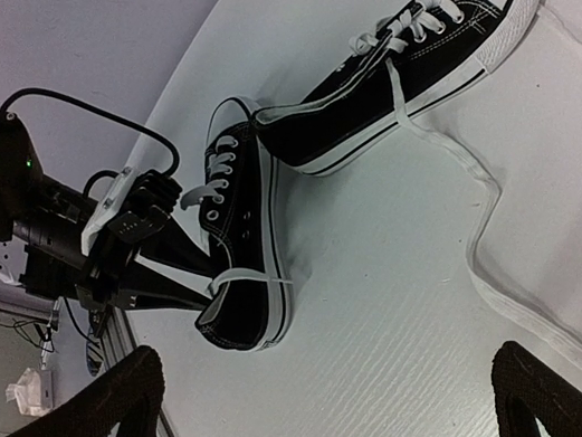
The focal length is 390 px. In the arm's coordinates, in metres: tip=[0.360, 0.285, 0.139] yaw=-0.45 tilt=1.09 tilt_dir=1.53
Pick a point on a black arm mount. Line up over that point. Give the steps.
Black arm mount: pixel (25, 205)
Going straight down, the gripper lands at: (482, 354)
Error right in the image: about -0.227 m
Error up in the image: about 0.085 m
Image right, in the arm's axes = (cos(yaw), sin(yaw)) = (cos(-0.45), sin(-0.45)) = (0.900, -0.435)
Image up, in the arm's axes = (-sin(yaw), cos(yaw)) = (0.435, 0.900)
Move = error right * image right + error up * image up = -0.227 * (0.900, -0.435) + 0.085 * (0.435, 0.900) = (-0.167, 0.175) m
Goal = tip + move = (0.360, 0.285) + (-0.167, 0.175) = (0.193, 0.460) m
Distance to move = sqrt((-0.167)^2 + 0.175^2) = 0.242 m
Already lined up (within 0.02 m)? 0.242 >= 0.02, so no
